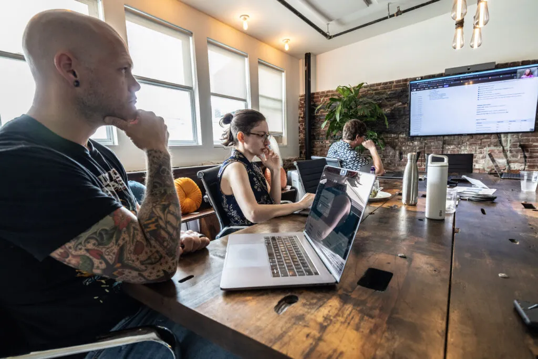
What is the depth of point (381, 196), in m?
1.586
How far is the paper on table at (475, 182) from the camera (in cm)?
185.2
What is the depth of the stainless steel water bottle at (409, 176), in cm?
140.8
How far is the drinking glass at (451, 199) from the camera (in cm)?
128.3
